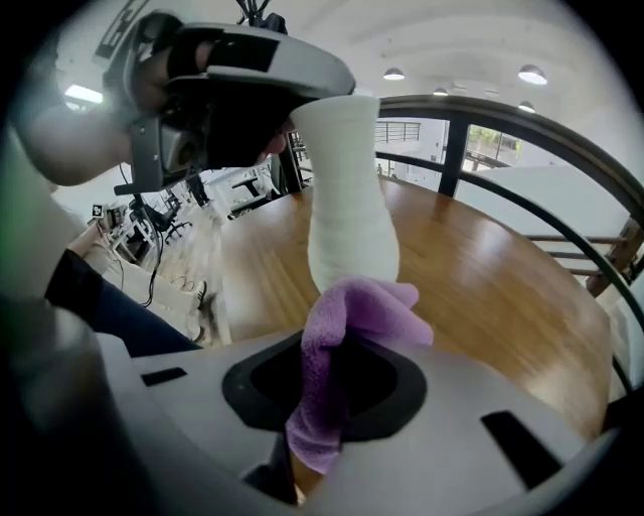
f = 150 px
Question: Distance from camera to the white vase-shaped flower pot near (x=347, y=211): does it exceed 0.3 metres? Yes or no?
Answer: No.

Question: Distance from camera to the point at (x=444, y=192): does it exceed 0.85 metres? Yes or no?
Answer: No.

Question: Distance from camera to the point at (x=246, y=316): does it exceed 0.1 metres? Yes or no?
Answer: Yes.

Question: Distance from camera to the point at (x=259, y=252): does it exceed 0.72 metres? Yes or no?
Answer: No.

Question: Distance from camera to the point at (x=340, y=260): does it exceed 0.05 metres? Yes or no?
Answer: Yes.

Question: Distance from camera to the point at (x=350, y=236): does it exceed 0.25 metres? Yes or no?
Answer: No.

